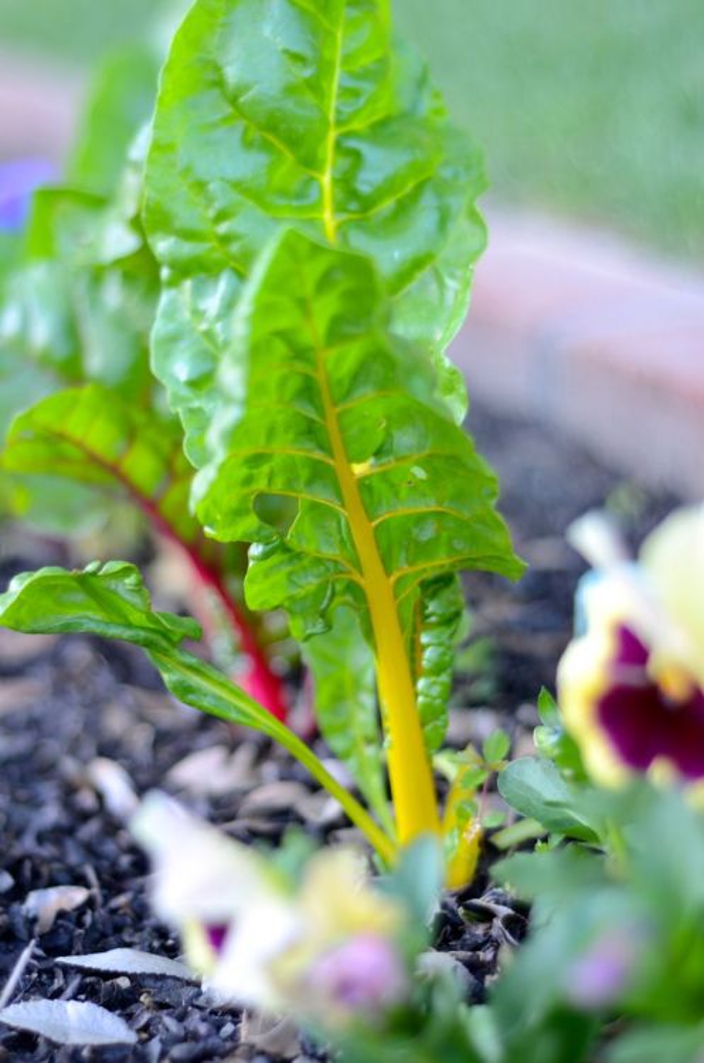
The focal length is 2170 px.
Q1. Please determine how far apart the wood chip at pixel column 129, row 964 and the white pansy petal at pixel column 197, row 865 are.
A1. approximately 185 mm

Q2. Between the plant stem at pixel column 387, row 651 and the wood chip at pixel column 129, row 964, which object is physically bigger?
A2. the plant stem

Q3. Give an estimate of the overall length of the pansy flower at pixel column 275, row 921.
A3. approximately 59 mm

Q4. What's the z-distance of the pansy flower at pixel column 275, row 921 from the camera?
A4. approximately 400 mm

